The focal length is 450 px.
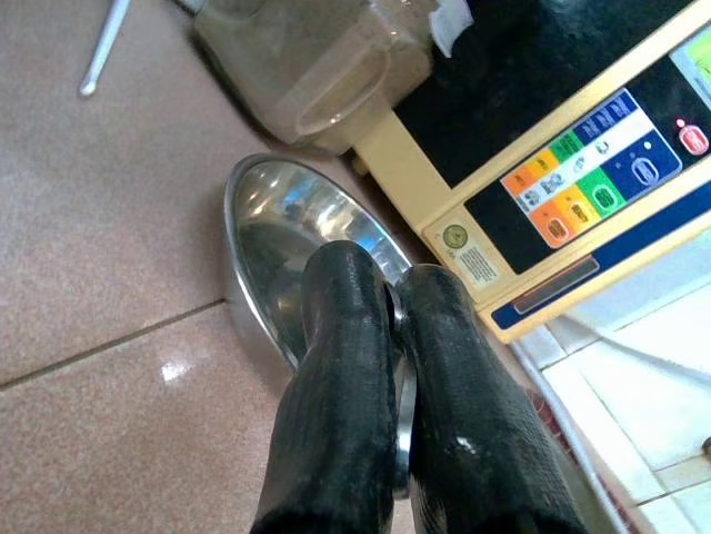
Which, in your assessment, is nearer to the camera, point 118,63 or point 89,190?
point 89,190

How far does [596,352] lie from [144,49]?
0.517 metres

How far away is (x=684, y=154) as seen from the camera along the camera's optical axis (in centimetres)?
30.1

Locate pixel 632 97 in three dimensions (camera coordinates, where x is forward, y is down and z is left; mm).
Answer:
(302, -115, -189)

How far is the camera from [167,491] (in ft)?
0.389

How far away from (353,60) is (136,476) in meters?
0.233

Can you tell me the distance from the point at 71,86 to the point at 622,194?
1.102ft

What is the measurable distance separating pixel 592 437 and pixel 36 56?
1.994 feet

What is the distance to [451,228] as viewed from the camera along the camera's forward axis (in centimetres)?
35.8

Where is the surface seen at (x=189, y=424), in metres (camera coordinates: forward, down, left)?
(0.135, 0.048, 0.050)

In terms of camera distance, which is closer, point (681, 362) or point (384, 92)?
point (384, 92)

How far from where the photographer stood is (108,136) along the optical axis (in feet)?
0.595

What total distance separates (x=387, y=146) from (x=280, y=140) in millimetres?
92

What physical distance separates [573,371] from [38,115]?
0.542 metres

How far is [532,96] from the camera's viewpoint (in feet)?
1.049

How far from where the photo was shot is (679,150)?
302 mm

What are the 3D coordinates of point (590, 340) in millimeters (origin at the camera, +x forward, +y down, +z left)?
(505, 85, -267)

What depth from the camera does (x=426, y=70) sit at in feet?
1.017

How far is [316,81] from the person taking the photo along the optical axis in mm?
266

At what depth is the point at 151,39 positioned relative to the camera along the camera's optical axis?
0.839 ft

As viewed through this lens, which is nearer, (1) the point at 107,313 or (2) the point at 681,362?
(1) the point at 107,313

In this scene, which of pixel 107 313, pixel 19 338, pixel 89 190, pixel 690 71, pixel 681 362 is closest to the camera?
pixel 19 338

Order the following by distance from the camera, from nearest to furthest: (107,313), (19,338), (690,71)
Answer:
1. (19,338)
2. (107,313)
3. (690,71)
